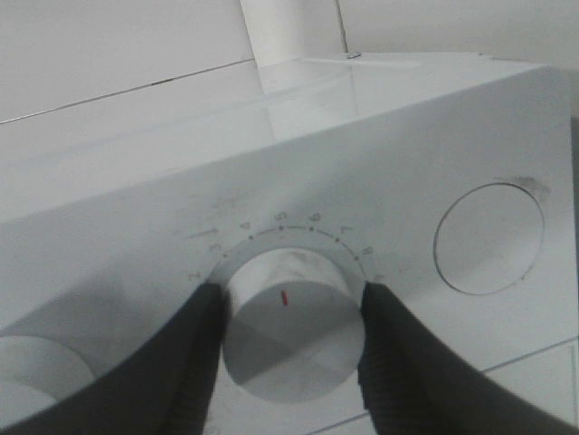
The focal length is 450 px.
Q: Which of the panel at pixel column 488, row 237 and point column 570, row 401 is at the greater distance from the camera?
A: point column 570, row 401
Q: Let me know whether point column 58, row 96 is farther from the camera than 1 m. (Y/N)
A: N
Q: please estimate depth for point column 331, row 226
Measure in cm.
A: 12.1 cm
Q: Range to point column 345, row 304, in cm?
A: 11.0 cm
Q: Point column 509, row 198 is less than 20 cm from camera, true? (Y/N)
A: Y
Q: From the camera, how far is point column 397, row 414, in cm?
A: 9.3 cm
